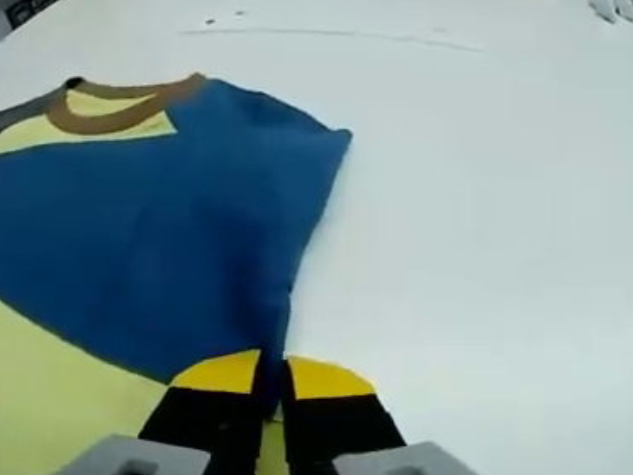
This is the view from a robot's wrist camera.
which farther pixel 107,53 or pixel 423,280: pixel 107,53
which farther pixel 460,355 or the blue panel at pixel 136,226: the blue panel at pixel 136,226
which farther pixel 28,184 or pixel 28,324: pixel 28,184
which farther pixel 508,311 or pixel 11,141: pixel 11,141
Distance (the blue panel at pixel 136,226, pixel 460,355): 14.9 centimetres
